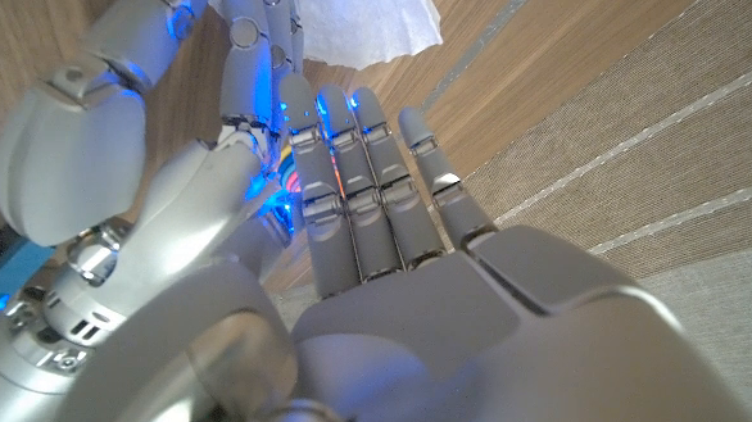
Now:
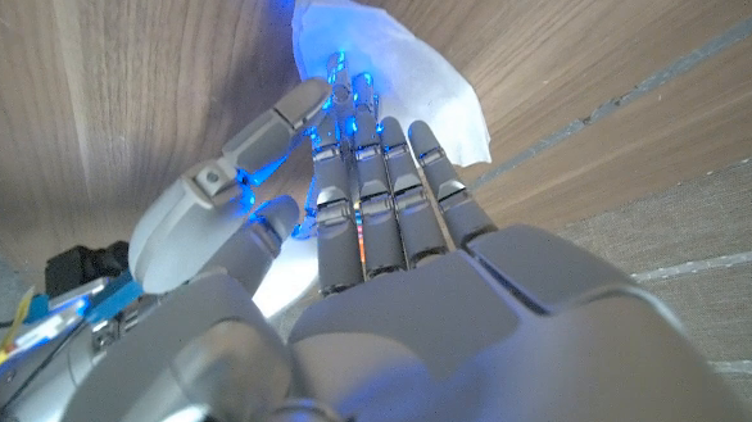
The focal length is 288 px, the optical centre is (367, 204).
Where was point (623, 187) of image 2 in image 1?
[573, 71]
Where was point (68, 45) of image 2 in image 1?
out of view
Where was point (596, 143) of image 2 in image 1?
[541, 19]
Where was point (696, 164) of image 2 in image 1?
[637, 29]
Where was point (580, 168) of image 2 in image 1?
[531, 55]
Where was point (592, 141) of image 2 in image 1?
[537, 18]
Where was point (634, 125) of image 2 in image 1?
out of view
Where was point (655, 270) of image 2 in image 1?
[613, 147]
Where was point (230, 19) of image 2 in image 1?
out of view
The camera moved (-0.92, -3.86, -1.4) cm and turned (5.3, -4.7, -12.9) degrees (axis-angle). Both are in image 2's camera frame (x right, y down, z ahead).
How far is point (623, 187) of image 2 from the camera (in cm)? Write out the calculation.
Same point in image 1: (573, 71)
Lens distortion: small, but non-square pixels can throw off triangulation
Depth ≈ 38.0 cm
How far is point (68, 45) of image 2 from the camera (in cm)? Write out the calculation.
Same point in image 1: out of view, so can't triangulate
Depth ≈ 16.5 cm
